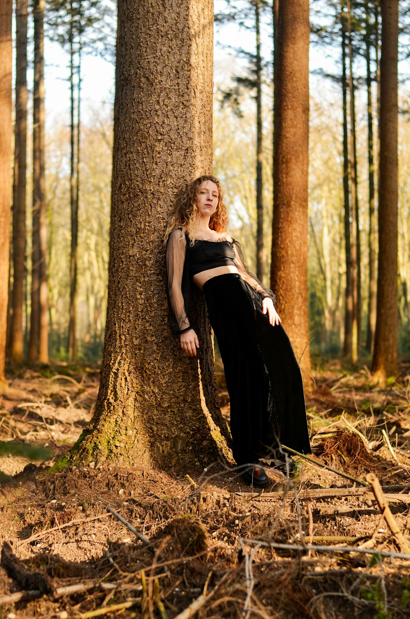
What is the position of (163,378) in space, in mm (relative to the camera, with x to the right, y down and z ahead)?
(-297, 494, 3748)

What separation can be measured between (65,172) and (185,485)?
76.1 ft

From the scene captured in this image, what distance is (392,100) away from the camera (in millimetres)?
8586

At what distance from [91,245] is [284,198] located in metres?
22.2

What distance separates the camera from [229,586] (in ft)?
7.50

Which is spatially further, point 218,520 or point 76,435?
point 76,435

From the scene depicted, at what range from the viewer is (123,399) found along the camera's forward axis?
3.75 meters

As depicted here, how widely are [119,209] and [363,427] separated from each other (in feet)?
10.4

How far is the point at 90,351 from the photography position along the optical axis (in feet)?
59.7

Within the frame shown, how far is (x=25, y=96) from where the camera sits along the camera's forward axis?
36.5ft

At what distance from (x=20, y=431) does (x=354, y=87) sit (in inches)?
480

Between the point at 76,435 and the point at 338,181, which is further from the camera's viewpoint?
the point at 338,181

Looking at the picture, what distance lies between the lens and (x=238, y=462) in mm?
3799

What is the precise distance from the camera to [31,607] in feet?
7.59

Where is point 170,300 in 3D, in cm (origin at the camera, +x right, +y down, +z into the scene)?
(-24, -6, 366)

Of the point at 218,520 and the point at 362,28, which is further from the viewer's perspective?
the point at 362,28

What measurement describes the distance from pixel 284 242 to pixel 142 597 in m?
5.07

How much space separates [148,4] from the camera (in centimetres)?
379

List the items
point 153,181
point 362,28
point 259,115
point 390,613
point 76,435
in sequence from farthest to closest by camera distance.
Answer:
point 259,115 > point 362,28 > point 76,435 > point 153,181 > point 390,613

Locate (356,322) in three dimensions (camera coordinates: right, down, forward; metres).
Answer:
(4.20, 0.37, 14.38)

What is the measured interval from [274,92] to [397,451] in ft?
16.0

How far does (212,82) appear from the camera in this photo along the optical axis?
4047 millimetres

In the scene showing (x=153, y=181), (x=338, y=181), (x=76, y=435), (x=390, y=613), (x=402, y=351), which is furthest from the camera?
(x=338, y=181)
